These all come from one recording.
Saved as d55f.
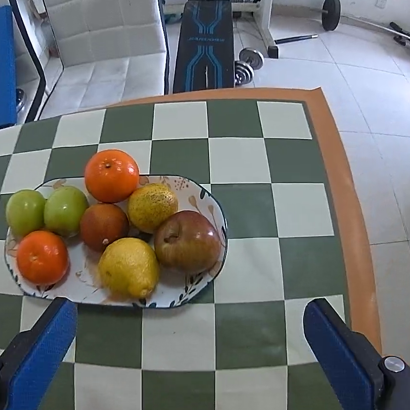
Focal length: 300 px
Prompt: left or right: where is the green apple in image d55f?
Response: Left.

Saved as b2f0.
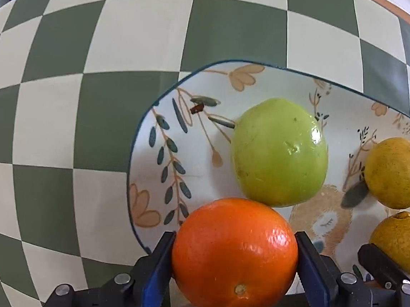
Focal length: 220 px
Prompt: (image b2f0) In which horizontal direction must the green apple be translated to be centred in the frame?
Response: Left.

